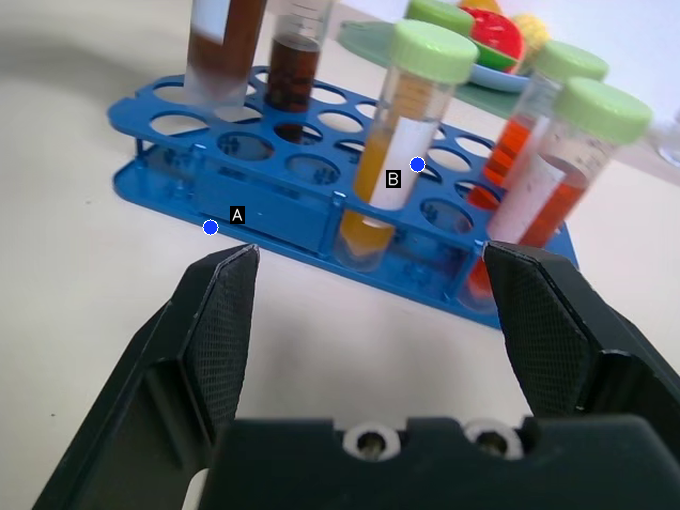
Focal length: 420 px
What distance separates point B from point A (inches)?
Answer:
4.3
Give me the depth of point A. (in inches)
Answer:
8.6
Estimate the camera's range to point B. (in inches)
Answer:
7.3
